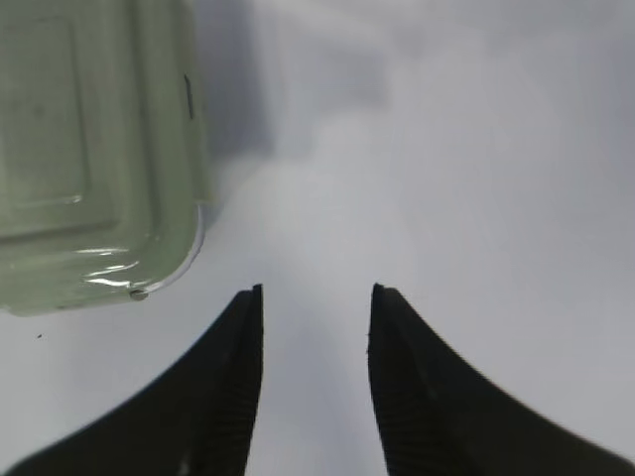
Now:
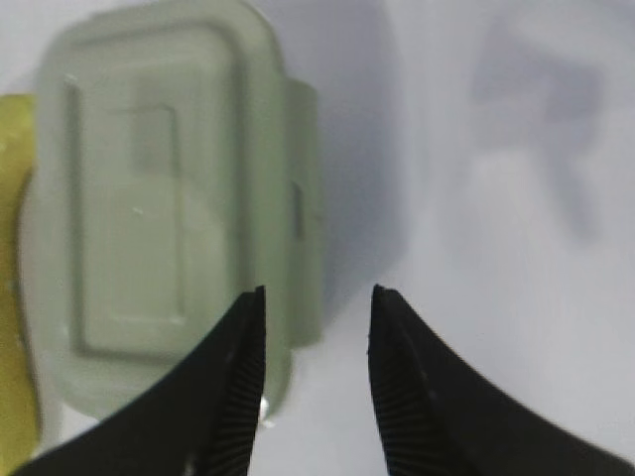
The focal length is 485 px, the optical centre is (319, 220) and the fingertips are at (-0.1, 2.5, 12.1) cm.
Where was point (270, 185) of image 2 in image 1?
[166, 73]
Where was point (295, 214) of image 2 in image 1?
[188, 99]
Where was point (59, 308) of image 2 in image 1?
out of view
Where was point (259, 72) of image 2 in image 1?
out of view
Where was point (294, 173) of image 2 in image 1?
[185, 65]
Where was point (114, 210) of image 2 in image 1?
[17, 110]
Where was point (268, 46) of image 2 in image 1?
out of view
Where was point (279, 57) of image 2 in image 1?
out of view
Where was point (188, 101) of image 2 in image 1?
[84, 9]
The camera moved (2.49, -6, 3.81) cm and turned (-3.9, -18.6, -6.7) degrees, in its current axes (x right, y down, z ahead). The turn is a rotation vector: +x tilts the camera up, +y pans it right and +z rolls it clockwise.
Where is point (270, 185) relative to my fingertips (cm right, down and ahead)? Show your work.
Same point in image 1: (166, 73)
Lens distortion: small
Corrected for the turn = (166, 73) rotated by (3.9, 18.6, 6.7) degrees = (346, 35)
Parallax in y = 35 − 185 = -150 px
Pixels from centre = 35 − 220 = -185 px
Depth = (focal length × move down − pixels from centre × move ahead) ÷ parallax = (485 × (-6) − (-185) × 3.81) ÷ (-150) = (-2910 − (-704.85)) ÷ (-150) = -2205.15 ÷ (-150) = 14.7 cm
Right of the camera = (x − centre x) × depth ÷ focal length = (270 − 319) × 14.7 ÷ 485 = -1.5 cm
Down from the camera = (y − centre y) × depth ÷ focal length = (185 − 220) × 14.7 ÷ 485 = -1.1 cm
From the fingertips = (right, down, depth) − fingertips = (-1.5, -1.1, 14.7) − (-0.1, 2.5, 12.1) = (-1.4, -3.6, 2.6) cm
Would closing now pinch that exact spot? no
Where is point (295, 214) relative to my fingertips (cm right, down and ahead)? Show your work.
Same point in image 1: (188, 99)
Lens distortion: small
Corrected for the turn = (188, 99) rotated by (3.9, 18.6, 6.7) degrees = (364, 62)
Parallax in y = 62 − 214 = -152 px
Pixels from centre = 62 − 220 = -158 px
Depth = (focal length × move down − pixels from centre × move ahead) ÷ parallax = (485 × (-6) − (-158) × 3.81) ÷ (-152) = (-2910 − (-601.98)) ÷ (-152) = -2308.02 ÷ (-152) = 15.2 cm
Right of the camera = (x − centre x) × depth ÷ focal length = (295 − 319) × 15.2 ÷ 485 = -0.8 cm
Down from the camera = (y − centre y) × depth ÷ focal length = (214 − 220) × 15.2 ÷ 485 = -0.2 cm
From the fingertips = (right, down, depth) − fingertips = (-0.8, -0.2, 15.2) − (-0.1, 2.5, 12.1) = (-0.7, -2.7, 3.1) cm
Would closing now pinch that exact spot? no
